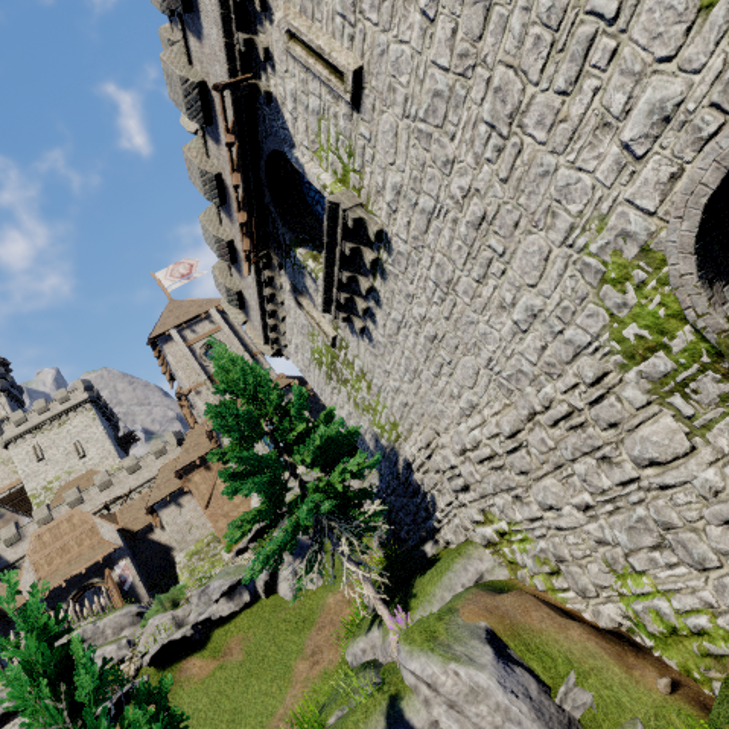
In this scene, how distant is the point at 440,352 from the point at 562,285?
4038mm

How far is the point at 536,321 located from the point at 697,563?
408 centimetres

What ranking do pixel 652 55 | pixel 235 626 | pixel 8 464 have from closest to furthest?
pixel 652 55
pixel 235 626
pixel 8 464

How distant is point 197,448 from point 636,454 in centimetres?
3314

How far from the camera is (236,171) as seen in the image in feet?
40.8

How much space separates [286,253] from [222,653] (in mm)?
15986

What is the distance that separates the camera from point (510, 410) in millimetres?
9818

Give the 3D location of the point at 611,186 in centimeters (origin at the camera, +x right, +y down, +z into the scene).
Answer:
(300, -218, 590)

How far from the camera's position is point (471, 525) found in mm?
12530

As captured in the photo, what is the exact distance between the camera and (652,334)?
651 cm

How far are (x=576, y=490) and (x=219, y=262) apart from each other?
17.3 m

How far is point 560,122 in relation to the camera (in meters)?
5.97

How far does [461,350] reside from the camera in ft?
33.8

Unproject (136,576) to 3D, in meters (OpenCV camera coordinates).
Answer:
(-15.69, 14.42, 33.85)

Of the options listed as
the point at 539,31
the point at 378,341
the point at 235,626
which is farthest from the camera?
the point at 235,626

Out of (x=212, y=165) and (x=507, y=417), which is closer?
(x=507, y=417)

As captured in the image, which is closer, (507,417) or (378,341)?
(507,417)

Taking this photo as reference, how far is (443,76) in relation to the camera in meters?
7.02

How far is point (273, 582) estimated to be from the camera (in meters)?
22.1

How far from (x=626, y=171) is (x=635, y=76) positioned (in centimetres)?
100

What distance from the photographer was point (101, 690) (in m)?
4.84

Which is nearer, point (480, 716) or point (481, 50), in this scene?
point (481, 50)

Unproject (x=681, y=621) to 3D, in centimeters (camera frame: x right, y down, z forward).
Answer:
(478, 386, 764)
